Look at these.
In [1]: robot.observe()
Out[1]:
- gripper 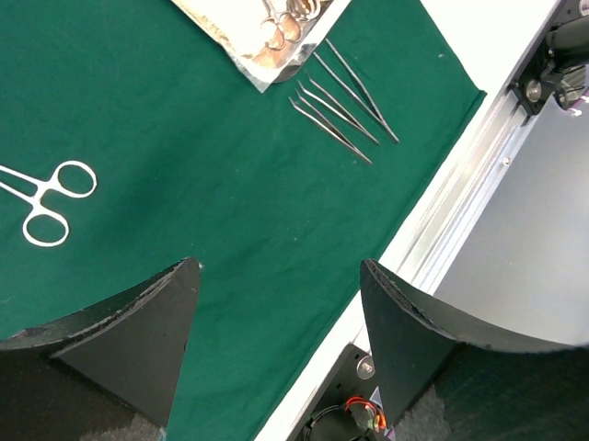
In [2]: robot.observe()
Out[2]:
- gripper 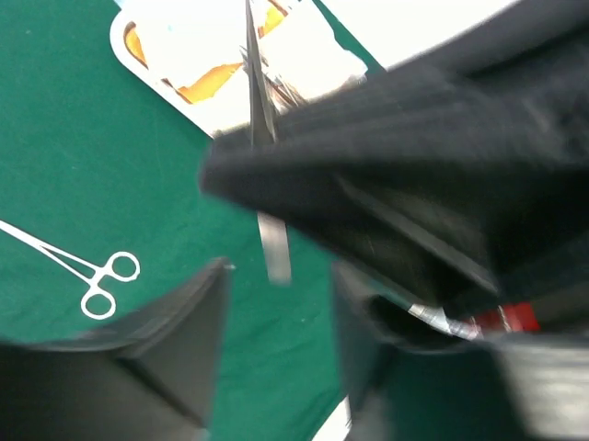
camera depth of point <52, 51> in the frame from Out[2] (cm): 36
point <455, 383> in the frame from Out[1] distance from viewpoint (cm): 6
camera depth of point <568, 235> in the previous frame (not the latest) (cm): 59
